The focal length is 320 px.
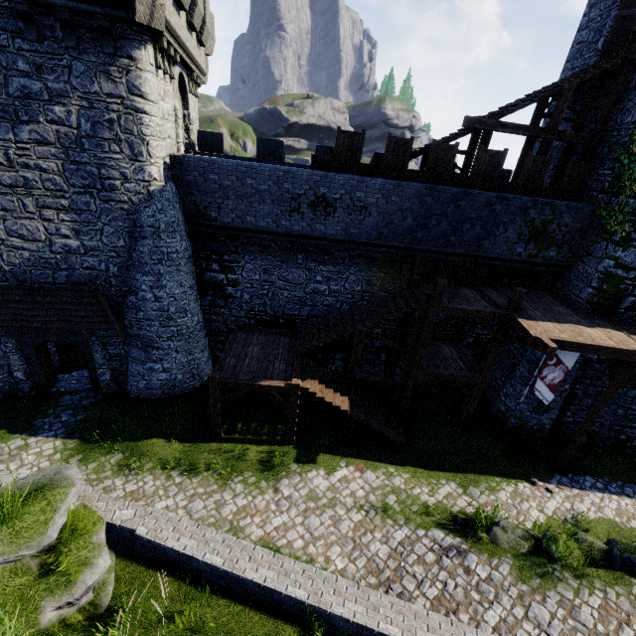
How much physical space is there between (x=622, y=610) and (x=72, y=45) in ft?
70.3

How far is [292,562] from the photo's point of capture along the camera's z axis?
18.0ft

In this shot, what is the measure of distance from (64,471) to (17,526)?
119 cm

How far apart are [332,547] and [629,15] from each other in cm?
2386

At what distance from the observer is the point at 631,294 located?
1279 centimetres

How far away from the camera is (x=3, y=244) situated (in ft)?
38.3

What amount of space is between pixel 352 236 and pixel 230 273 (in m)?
6.09

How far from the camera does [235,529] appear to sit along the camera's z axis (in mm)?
10039

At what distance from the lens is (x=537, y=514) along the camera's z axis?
11.4 metres

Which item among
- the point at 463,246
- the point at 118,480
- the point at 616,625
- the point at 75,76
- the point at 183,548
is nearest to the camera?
the point at 183,548

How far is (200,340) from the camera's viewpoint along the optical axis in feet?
49.3

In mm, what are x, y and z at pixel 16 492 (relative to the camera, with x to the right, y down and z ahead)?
(-5039, 2914, 5312)

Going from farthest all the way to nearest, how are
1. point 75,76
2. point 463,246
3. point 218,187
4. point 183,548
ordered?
point 463,246 → point 218,187 → point 75,76 → point 183,548

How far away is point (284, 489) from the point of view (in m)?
11.3

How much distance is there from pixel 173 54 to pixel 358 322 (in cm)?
1204

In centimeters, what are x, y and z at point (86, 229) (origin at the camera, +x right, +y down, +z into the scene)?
(-864, -333, 1189)

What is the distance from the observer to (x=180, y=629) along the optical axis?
4750mm

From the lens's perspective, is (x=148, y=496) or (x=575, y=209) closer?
(x=148, y=496)

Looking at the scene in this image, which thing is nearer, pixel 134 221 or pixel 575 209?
pixel 134 221

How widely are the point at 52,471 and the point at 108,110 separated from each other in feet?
35.3

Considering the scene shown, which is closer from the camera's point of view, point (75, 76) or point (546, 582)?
point (546, 582)

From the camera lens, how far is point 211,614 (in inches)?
199

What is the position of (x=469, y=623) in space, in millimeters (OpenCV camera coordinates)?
(3824, 7710, 8023)
